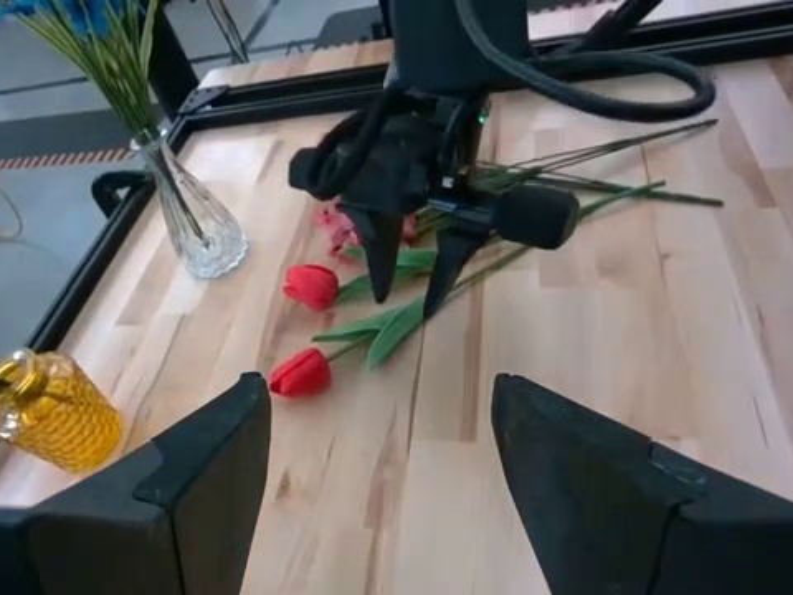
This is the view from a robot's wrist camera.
Nudging the yellow vase sideways with fingers on its right side in the camera's view: toward the gripper or away from the gripper? -> away from the gripper
With a gradient filter shading the upper part of the frame, which of the red flower at 309,286 or the yellow vase receives heavier shading? -> the red flower
Which side of the image centre has room free of the yellow vase, right or left? -> right
